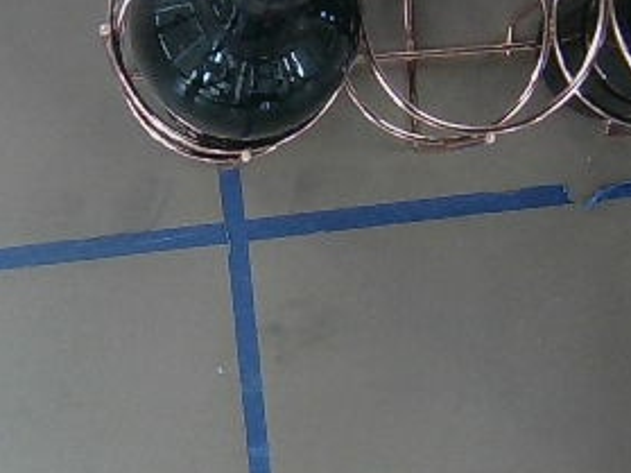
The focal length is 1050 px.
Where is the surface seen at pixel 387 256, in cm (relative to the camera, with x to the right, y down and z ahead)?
(3.3, 1.0, 49.0)

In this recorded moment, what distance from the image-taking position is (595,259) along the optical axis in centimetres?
50.2

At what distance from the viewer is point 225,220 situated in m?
0.480

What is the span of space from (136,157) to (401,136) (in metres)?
0.118

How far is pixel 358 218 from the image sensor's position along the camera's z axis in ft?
1.600

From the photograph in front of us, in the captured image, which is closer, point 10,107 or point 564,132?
point 10,107

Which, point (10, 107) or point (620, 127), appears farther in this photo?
point (620, 127)

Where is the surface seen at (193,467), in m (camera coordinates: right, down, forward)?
(-0.057, 0.108, 0.481)

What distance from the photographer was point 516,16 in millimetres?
492

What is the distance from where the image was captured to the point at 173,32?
0.303 meters

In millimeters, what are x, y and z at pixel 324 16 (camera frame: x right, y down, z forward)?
(2, -61, 301)

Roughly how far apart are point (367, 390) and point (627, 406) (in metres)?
0.123

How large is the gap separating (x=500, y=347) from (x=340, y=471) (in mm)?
95

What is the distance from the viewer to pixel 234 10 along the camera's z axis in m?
0.271

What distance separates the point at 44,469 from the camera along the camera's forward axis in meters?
0.472

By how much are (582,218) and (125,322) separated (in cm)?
21.5

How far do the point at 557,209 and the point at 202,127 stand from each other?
0.228 m

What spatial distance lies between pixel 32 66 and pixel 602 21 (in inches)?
9.46

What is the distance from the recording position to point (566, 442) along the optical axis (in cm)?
50.3

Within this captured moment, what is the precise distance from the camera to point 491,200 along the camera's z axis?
49.5 centimetres
